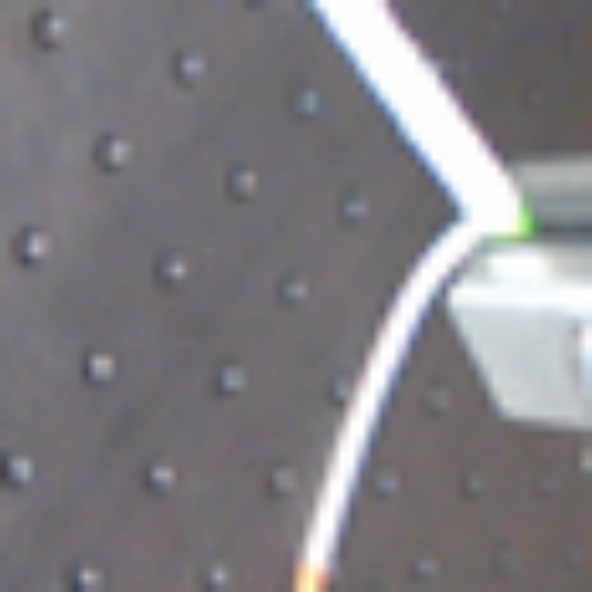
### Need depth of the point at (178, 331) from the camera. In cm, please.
approximately 24.8 centimeters

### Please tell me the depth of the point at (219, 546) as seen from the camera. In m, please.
approximately 0.257 meters

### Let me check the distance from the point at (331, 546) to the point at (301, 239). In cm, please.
approximately 6.0 centimeters

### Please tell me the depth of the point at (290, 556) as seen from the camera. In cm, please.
approximately 27.1 centimeters

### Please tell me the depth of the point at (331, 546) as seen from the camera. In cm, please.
approximately 27.7 centimeters

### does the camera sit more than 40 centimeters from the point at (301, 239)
no

